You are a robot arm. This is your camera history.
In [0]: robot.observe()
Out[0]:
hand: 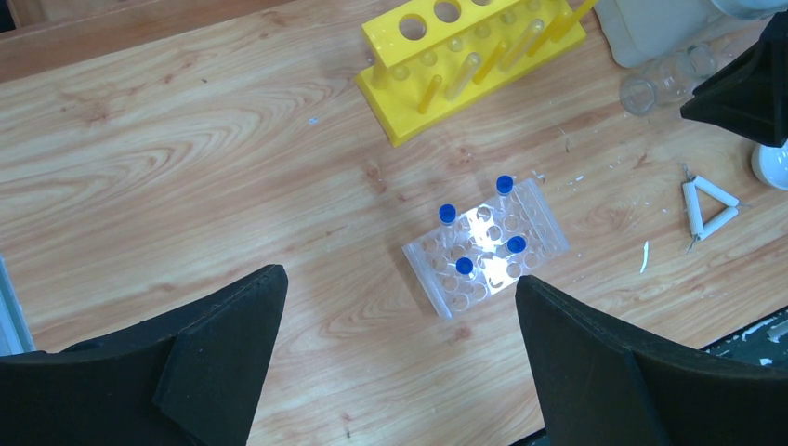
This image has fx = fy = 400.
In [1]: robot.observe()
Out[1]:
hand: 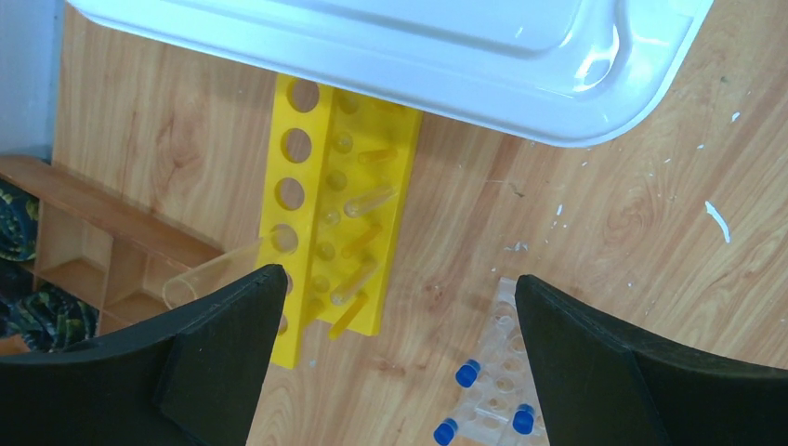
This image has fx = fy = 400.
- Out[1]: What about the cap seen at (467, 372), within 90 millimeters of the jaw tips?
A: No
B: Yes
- A
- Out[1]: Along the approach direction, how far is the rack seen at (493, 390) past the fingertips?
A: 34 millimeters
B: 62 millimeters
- A
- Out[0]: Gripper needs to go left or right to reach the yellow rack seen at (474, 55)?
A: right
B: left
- A
